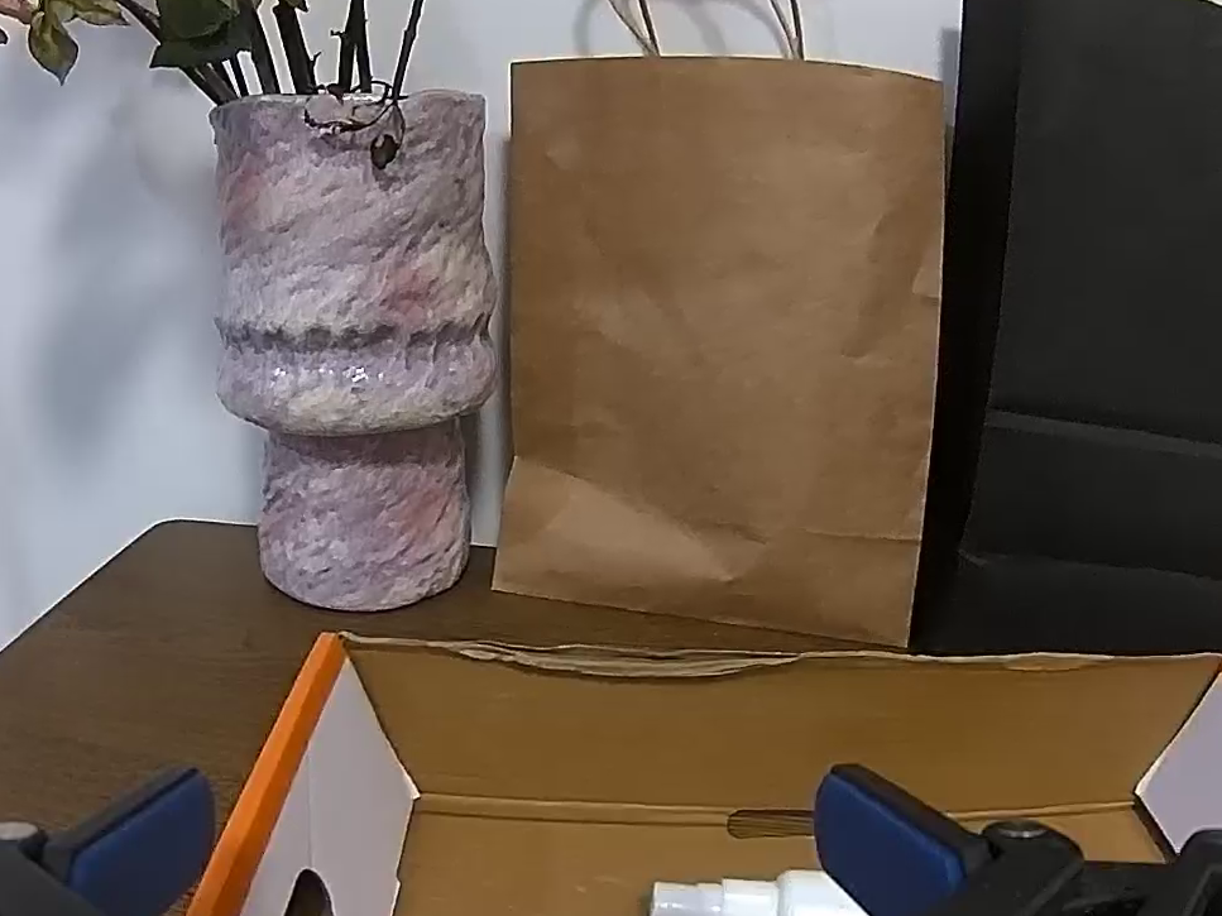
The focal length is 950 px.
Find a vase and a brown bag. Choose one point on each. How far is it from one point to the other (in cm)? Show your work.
Vase: at (358, 277), depth ≈ 37.7 cm
Brown bag: at (723, 231), depth ≈ 40.2 cm
Offset in the image plane ≈ 16.1 cm
Depth offset = 40.2 - 37.7 = 2.5 cm
Straight-line distance = √(offset in the image plane² + depth offset²) = √(16.1² + 2.5²) = 16.3 cm
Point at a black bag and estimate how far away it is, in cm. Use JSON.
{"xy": [1201, 207], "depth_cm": 30.7}
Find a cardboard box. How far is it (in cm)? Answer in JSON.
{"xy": [484, 806], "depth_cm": 31.7}
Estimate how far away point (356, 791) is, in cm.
27.3
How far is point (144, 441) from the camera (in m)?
0.57
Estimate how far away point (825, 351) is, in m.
0.40
